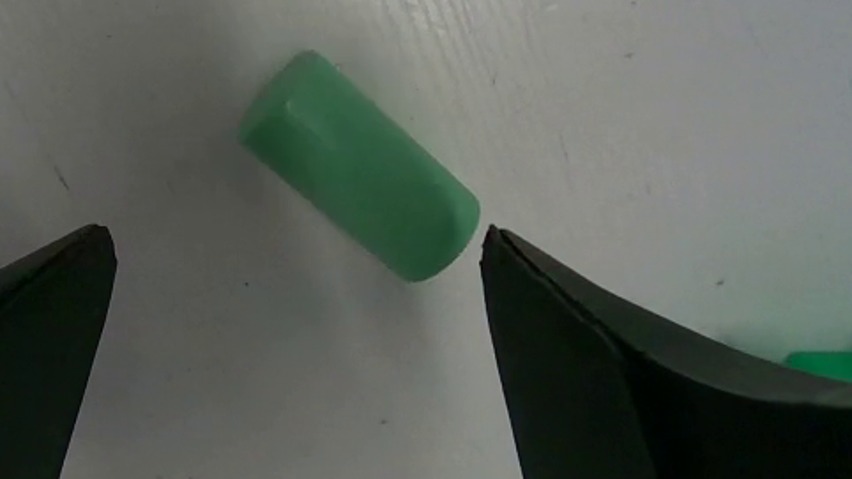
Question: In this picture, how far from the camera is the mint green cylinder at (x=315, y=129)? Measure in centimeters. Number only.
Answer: 16.3

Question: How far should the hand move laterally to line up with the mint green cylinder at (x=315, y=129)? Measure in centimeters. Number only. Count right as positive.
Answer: 0.4

